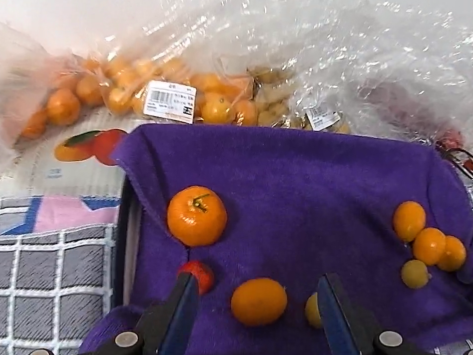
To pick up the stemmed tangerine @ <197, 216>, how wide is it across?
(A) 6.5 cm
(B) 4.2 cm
B
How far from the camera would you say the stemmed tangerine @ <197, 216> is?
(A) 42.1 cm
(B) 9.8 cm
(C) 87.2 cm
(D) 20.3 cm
D
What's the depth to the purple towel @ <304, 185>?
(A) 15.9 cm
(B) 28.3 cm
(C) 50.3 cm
B
